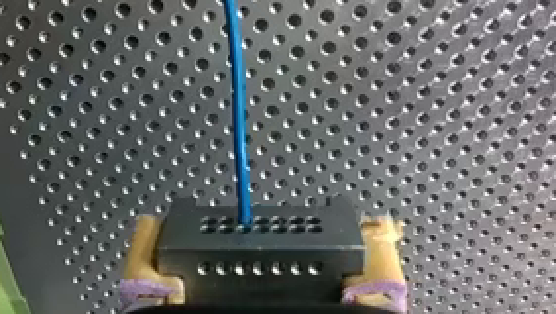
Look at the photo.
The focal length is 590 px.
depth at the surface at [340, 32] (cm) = 36.7
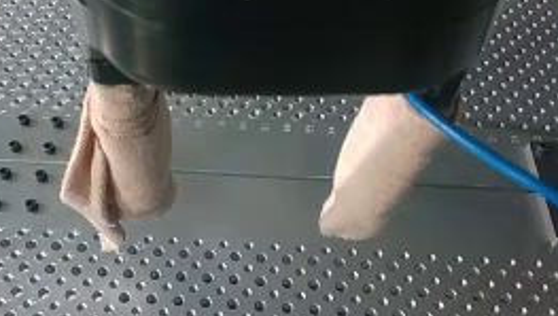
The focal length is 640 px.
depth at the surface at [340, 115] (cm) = 59.5
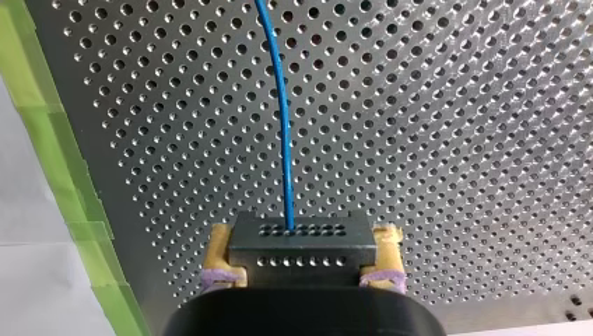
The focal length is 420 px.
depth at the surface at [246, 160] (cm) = 39.5
